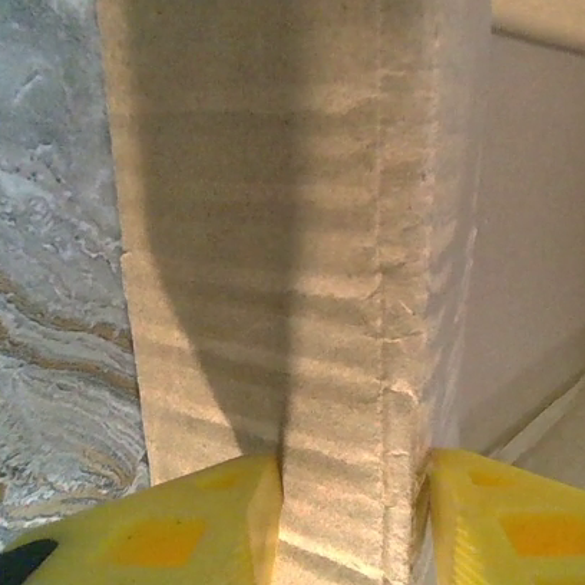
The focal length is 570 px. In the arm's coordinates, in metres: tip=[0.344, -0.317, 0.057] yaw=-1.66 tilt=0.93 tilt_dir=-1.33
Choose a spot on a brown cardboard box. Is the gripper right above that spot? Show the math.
Brown cardboard box: pixel (323, 112)
Going straight down, the gripper lands at: (349, 482)
Gap right in the picture ≈ -0.009 m
Gap up in the picture ≈ 0.058 m
Picture right, in the arm's axes = (cos(yaw), sin(yaw)) = (cos(-1.66), sin(-1.66)) = (-0.089, -0.996)
Picture up, in the arm's axes = (-sin(yaw), cos(yaw)) = (0.996, -0.089)
Move = gap right × picture right + gap up × picture up = -0.009 × (-0.089, -0.996) + 0.058 × (0.996, -0.089) = (0.059, 0.004) m
New position = tip + move = (0.344, -0.317) + (0.059, 0.004) = (0.403, -0.313) m
Length of the move = √(0.059² + 0.004²) = 0.059 m
Lined up (within 0.02 m)? 0.059 ≥ 0.02, so no
